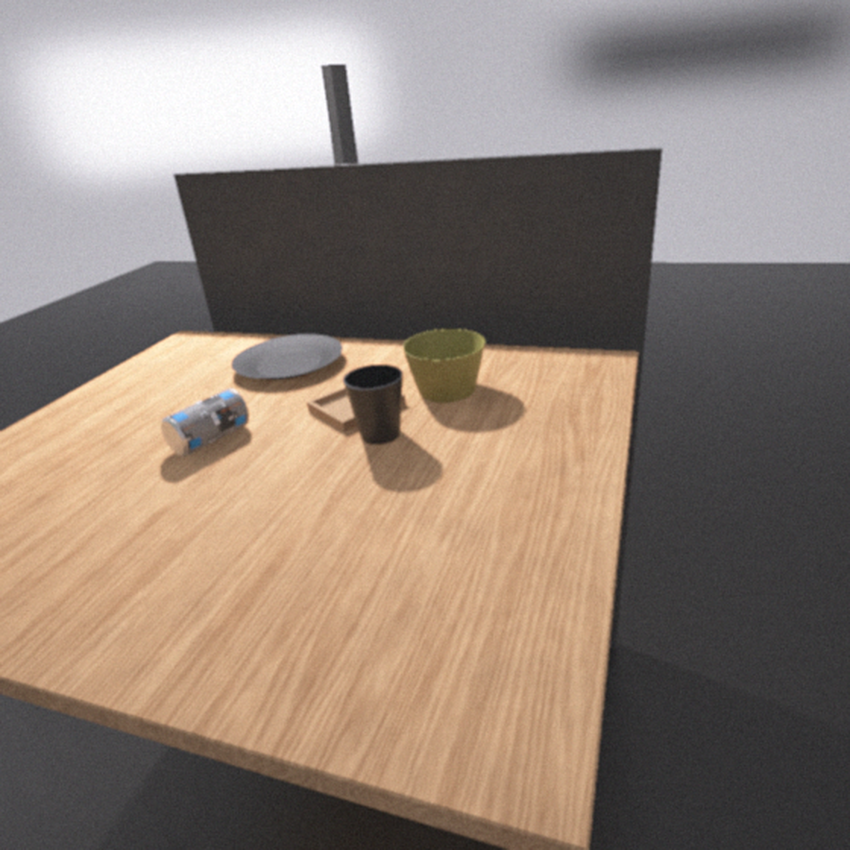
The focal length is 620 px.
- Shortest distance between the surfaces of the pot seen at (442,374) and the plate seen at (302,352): 183 millimetres
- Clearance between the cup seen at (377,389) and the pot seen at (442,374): 65 millimetres
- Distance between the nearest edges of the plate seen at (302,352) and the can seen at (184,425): 118 millimetres
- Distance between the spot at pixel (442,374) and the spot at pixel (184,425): 404 millimetres
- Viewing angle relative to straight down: 61°
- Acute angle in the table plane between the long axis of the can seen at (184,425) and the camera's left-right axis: 51°
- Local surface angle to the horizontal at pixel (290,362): 0°
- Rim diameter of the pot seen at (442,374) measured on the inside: 136 millimetres
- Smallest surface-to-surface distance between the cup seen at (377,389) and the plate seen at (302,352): 224 millimetres
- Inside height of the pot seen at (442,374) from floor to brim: 82 millimetres
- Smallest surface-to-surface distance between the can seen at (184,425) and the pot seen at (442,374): 270 millimetres
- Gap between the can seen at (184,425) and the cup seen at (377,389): 181 millimetres
